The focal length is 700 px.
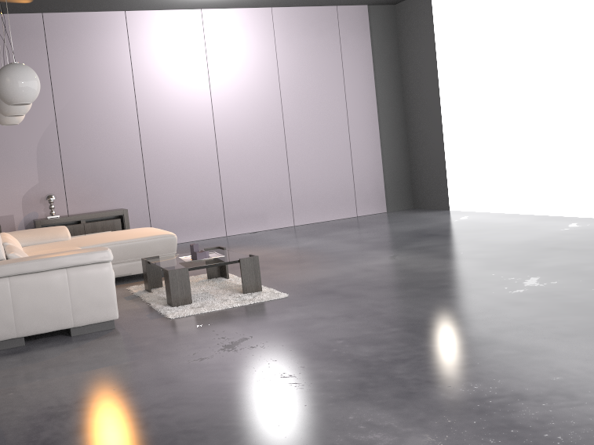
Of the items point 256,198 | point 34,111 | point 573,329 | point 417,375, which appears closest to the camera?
point 417,375

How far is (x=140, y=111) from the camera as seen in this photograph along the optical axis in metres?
8.67

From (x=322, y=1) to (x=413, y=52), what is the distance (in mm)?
1559

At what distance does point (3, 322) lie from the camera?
420 centimetres

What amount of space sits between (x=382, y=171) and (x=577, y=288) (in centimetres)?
592

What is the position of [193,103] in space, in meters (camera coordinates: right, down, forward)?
(-1.35, -1.55, 8.96)

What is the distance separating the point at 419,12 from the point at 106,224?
16.9ft

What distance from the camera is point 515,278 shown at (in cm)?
489

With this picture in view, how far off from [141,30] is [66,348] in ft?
18.2

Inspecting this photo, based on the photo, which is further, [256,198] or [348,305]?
[256,198]

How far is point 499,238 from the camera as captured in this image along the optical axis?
674cm

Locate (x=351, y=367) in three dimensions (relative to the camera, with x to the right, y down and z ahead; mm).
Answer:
(255, 677, 3286)

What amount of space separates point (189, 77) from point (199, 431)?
688 centimetres

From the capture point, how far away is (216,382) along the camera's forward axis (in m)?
3.23

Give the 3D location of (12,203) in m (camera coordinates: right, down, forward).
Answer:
(-3.39, -0.23, 8.09)

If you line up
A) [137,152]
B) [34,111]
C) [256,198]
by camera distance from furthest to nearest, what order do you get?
[256,198]
[137,152]
[34,111]

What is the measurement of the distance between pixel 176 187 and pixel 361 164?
108 inches

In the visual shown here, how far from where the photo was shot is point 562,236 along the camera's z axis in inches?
255

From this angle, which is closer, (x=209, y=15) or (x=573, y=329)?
(x=573, y=329)

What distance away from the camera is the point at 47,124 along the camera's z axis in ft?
27.0

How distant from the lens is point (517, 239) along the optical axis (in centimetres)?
658

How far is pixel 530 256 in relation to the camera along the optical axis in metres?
5.65

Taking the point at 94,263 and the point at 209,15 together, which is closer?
the point at 94,263
